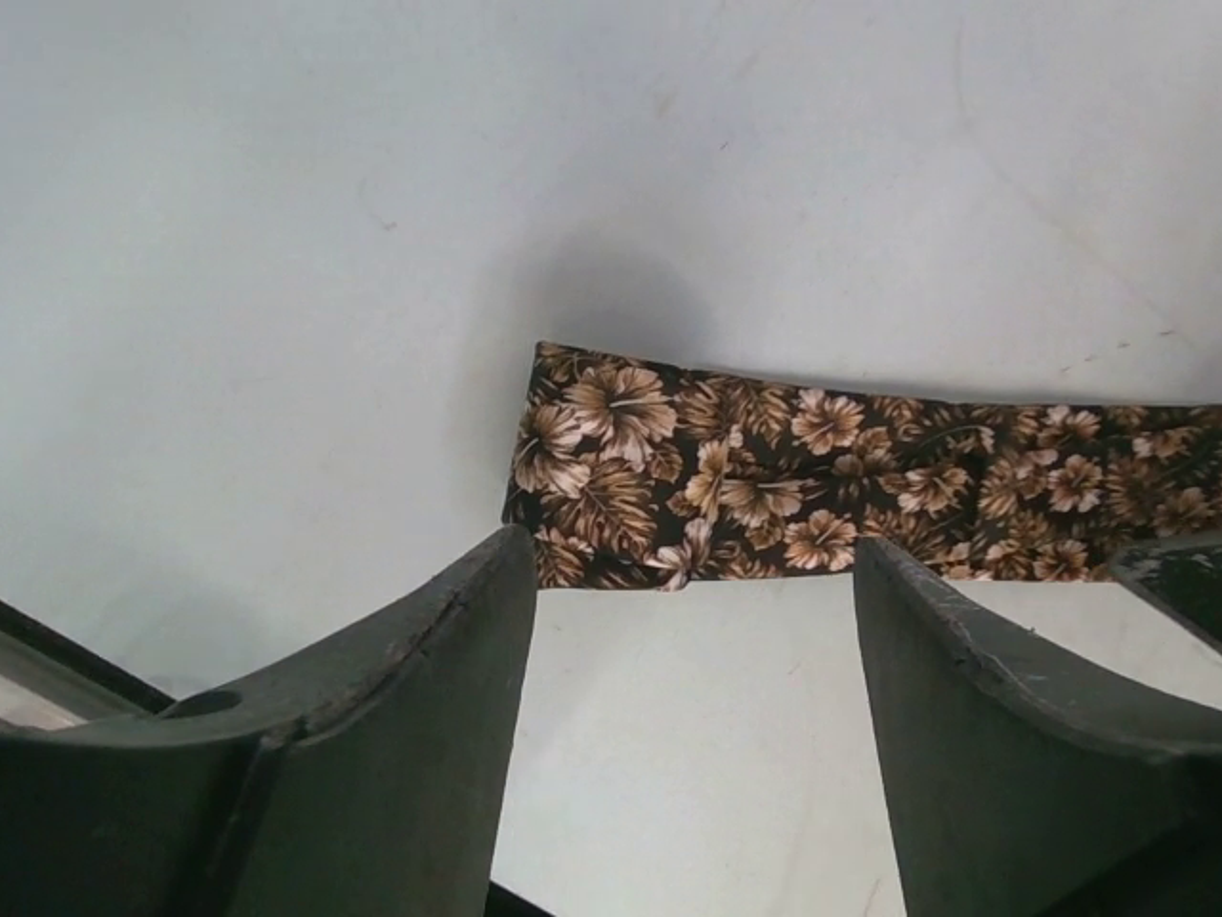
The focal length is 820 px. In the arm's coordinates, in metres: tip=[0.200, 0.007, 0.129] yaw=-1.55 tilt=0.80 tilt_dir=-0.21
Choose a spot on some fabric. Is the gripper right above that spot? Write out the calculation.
Fabric: at (692, 476)
Going straight down, the gripper lands at: (627, 496)
Offset right in the image ≈ 0.018 m
Offset up in the image ≈ 0.005 m
Image right, in the arm's axes = (cos(yaw), sin(yaw)) = (cos(-1.55), sin(-1.55)) = (0.021, -1.000)
Image up, in the arm's axes = (-sin(yaw), cos(yaw)) = (1.000, 0.021)
Move = offset right * image right + offset up * image up = 0.018 * (0.021, -1.000) + 0.005 * (1.000, 0.021) = (0.005, -0.018) m
Goal = tip + move = (0.200, 0.007) + (0.005, -0.018) = (0.205, -0.011) m
Distance to move = sqrt(0.005^2 + (-0.018)^2) = 0.019 m
Lined up (within 0.02 m)? 0.019 < 0.02, so yes
